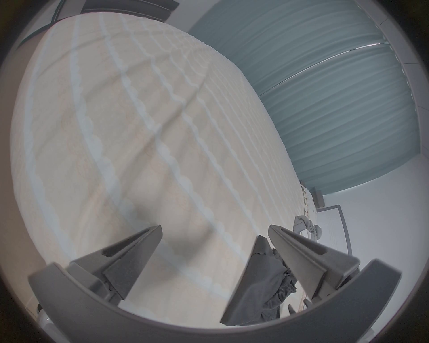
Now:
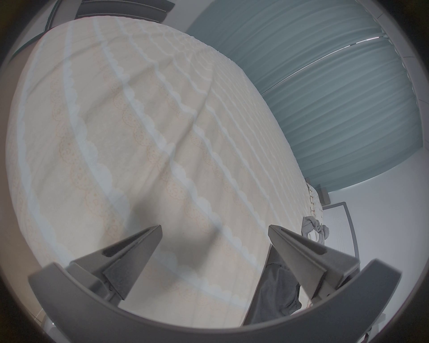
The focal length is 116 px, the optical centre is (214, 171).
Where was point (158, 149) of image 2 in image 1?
[146, 128]
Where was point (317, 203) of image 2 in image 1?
[311, 205]
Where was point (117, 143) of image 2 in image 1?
[111, 120]
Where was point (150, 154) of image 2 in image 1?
[138, 132]
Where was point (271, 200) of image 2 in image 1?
[260, 193]
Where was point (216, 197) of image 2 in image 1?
[199, 178]
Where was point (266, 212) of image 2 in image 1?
[253, 203]
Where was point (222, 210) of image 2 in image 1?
[205, 192]
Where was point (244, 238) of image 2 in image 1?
[227, 224]
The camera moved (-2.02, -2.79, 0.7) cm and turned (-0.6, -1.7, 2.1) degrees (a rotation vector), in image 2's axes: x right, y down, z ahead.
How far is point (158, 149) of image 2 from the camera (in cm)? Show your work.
In image 1: (146, 128)
Lens distortion: too large to triangulate
Estimated depth ≈ 12.9 cm
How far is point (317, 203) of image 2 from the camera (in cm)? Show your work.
In image 1: (311, 205)
Lens distortion: too large to triangulate
Estimated depth ≈ 93.4 cm
